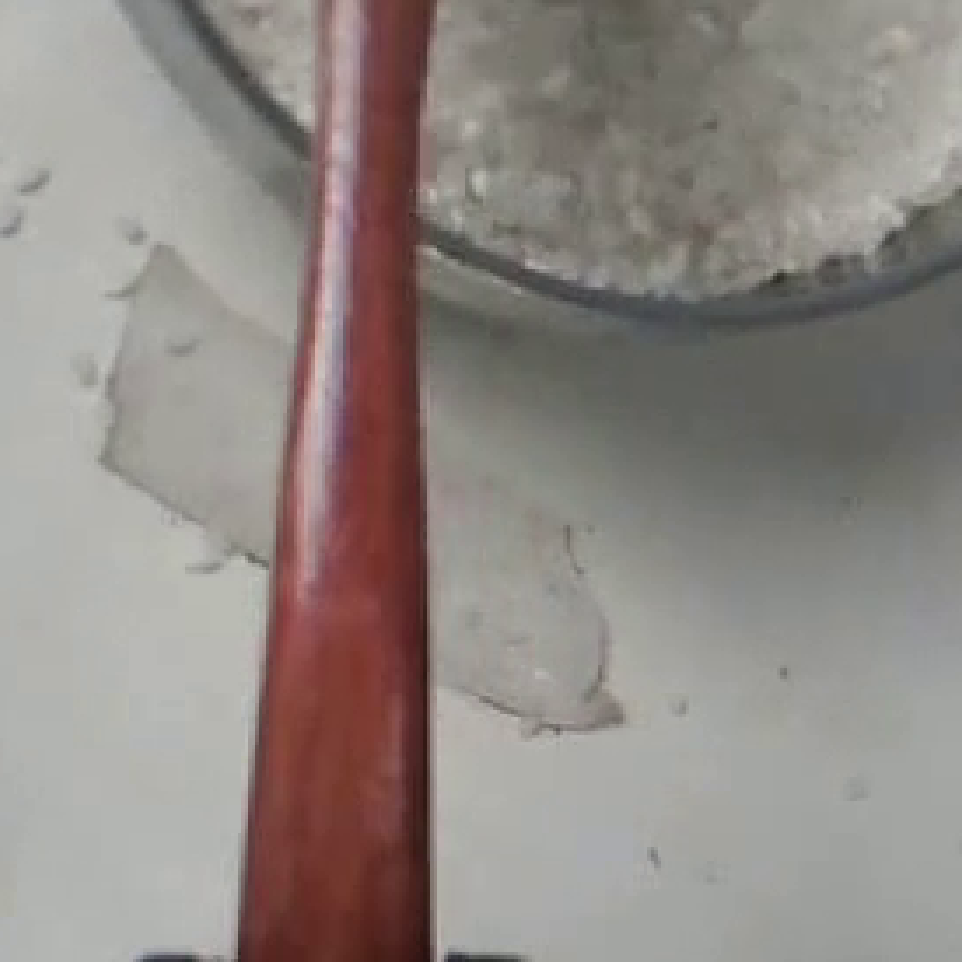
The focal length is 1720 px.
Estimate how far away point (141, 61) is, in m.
0.227
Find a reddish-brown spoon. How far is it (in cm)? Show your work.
Position in the image: (334, 935)
Endpoints: (270, 615), (424, 620)
Apparent size = sqrt((424 - 270)^2 + (620 - 615)^2) = 154 px
Physical size ≈ 1.0 cm
Depth = focal length * physical size / apparent size = 1720 * 1.0 / 154 = 11.2 cm
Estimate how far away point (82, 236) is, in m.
0.226
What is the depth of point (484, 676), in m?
0.244
